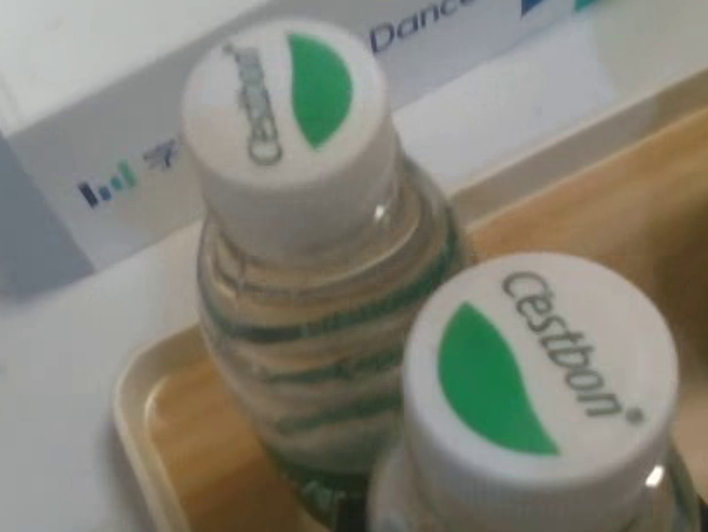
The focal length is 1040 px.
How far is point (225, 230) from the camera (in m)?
0.167
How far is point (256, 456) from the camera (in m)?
0.337
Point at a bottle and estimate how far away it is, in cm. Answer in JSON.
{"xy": [330, 237], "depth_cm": 16.1}
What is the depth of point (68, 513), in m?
0.340
